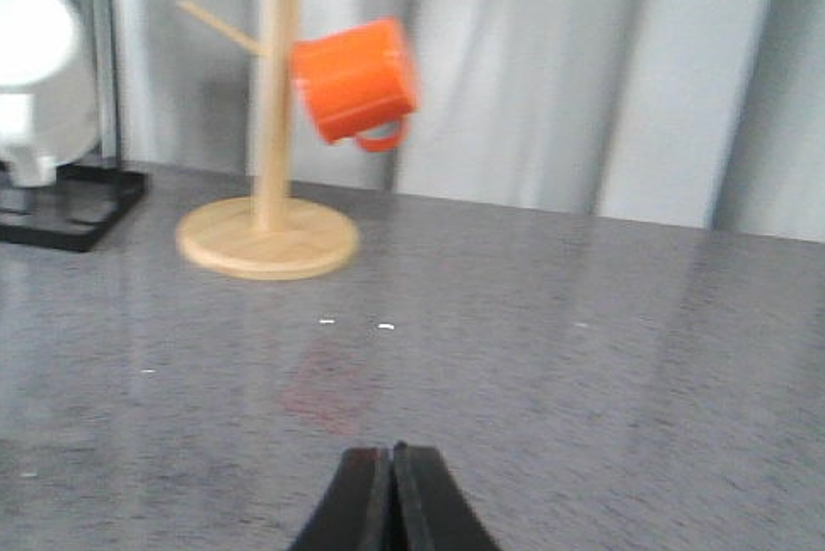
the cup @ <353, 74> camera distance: 552 mm
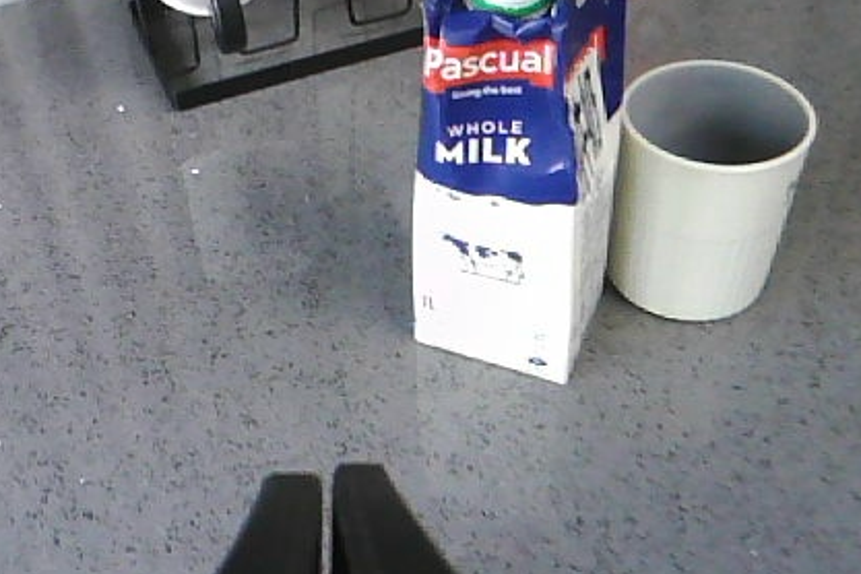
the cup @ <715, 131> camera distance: 493 mm
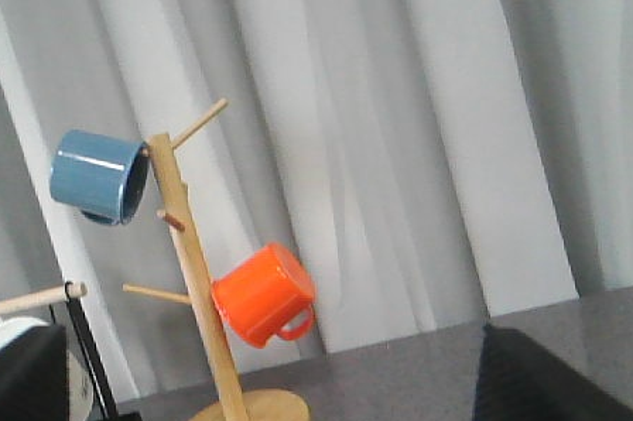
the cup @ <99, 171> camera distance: 597 mm
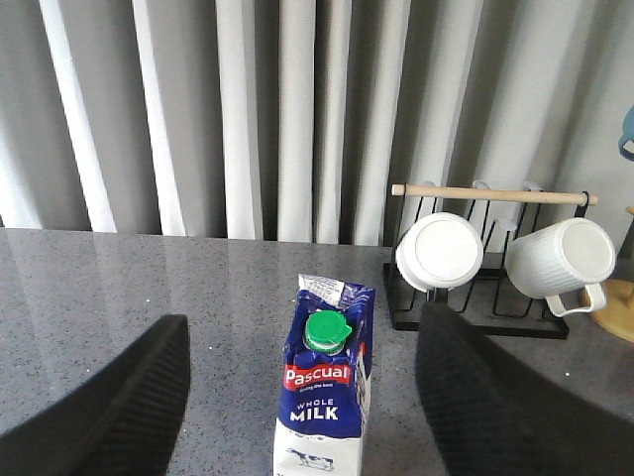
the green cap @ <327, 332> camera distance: 354 mm
